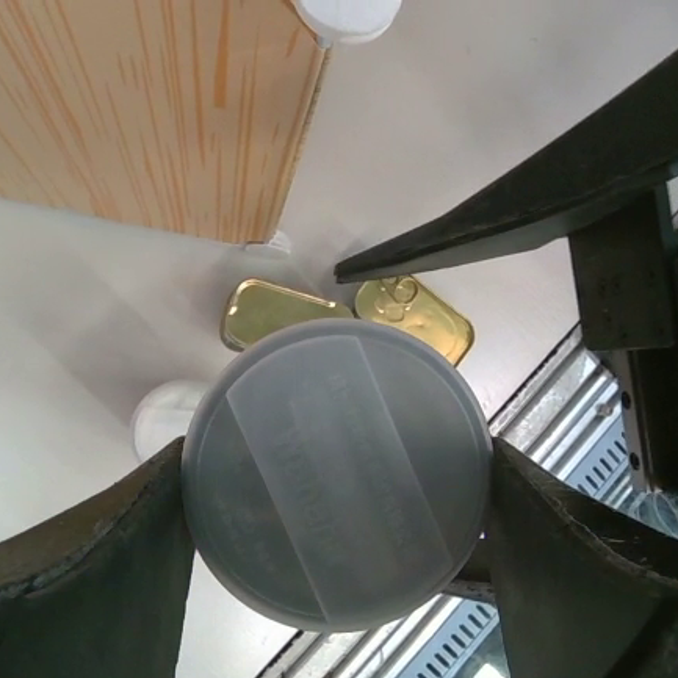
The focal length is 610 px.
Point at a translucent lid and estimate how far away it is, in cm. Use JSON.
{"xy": [337, 454], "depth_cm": 12.5}
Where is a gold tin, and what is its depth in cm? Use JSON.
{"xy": [396, 301], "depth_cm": 48.0}
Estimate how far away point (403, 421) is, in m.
0.13
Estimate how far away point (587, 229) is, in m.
0.19
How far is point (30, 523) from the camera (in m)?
0.46
